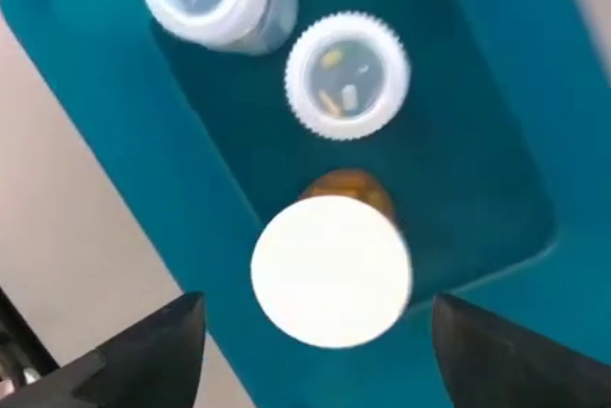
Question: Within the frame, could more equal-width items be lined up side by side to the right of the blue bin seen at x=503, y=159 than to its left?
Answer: No.

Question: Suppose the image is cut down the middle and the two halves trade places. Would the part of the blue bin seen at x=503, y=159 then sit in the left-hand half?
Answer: Yes.

